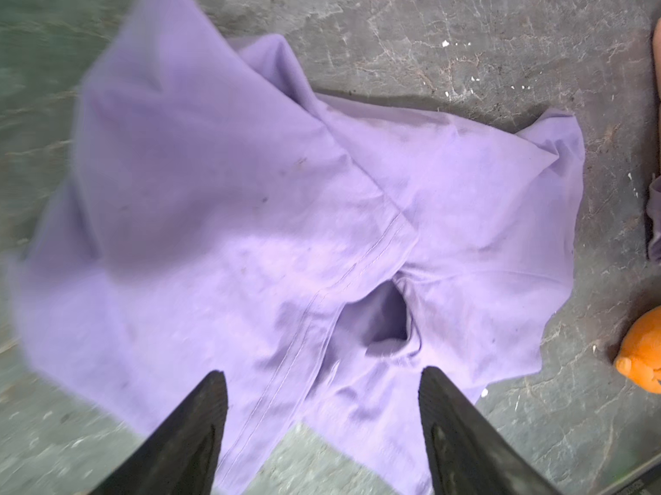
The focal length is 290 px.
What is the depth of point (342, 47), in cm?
21.0
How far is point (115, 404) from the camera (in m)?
0.163
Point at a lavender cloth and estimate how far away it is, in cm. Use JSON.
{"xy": [288, 238], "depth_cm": 16.3}
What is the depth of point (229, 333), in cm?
16.6
